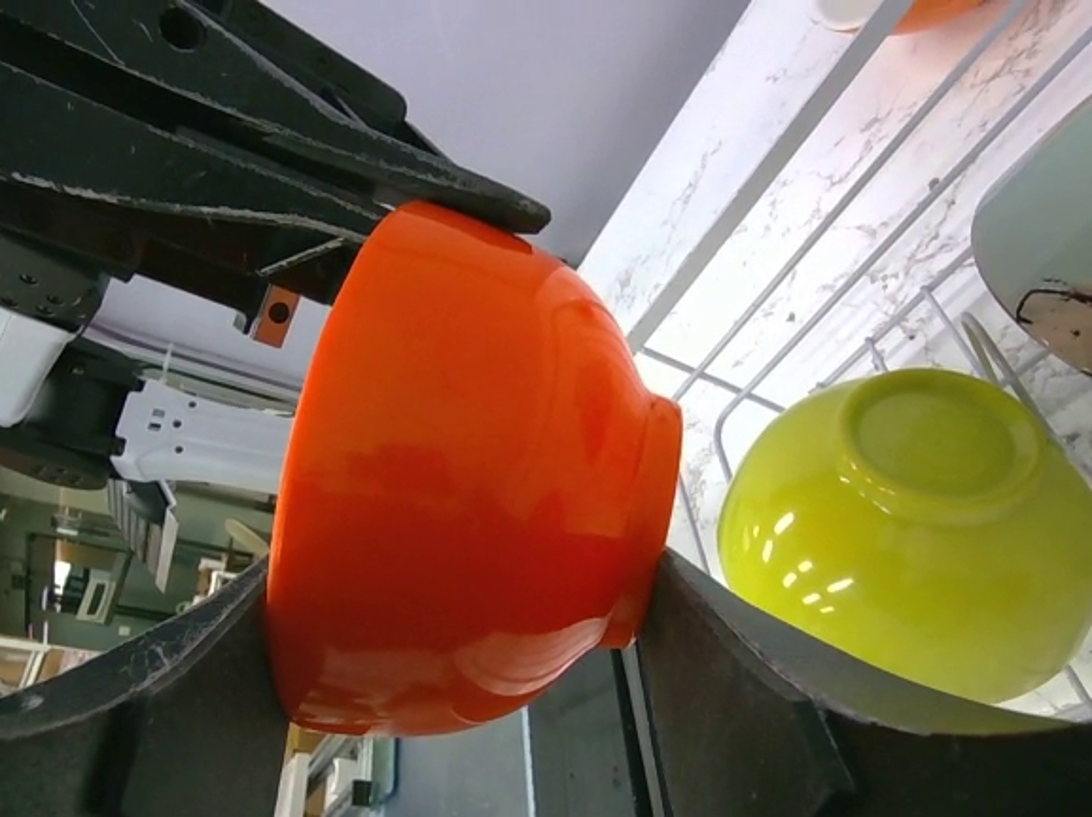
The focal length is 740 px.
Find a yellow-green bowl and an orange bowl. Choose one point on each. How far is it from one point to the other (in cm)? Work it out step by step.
Yellow-green bowl: at (909, 519), depth ≈ 19.9 cm
Orange bowl: at (479, 477), depth ≈ 11.2 cm
Difference across the image ≈ 11.7 cm
Depth difference = 19.9 - 11.2 = 8.7 cm
Straight-line distance = √(difference across the image² + depth difference²) = √(11.7² + 8.7²) = 14.6 cm
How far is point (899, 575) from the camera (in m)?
0.201
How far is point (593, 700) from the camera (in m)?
0.501
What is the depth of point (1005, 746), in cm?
4.4
